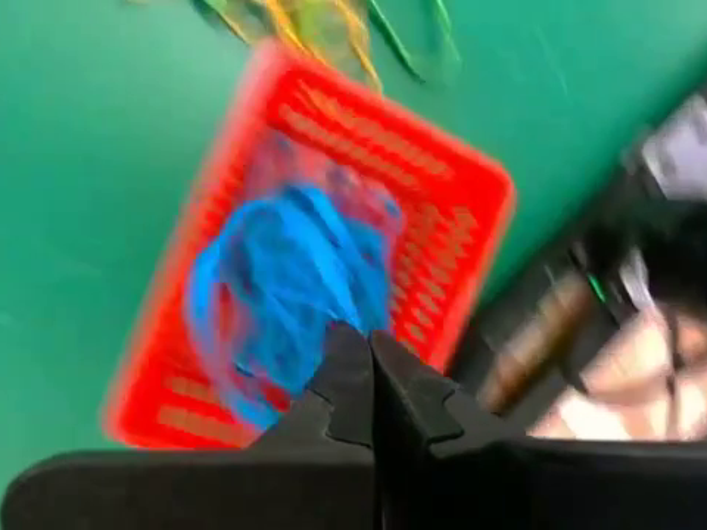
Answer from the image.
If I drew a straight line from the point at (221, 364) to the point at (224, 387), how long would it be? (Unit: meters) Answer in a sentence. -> It's about 0.011 m.
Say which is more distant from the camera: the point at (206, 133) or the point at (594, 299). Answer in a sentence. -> The farther one is the point at (594, 299).
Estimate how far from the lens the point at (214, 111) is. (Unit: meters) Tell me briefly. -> Roughly 0.212 m.
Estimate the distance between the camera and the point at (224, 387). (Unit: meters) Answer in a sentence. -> Its depth is about 0.204 m.
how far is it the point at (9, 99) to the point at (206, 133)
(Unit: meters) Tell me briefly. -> Around 0.080 m, point to point.
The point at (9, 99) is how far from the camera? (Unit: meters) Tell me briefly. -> Depth: 0.186 m.
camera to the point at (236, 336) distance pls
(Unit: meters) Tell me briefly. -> About 0.202 m.
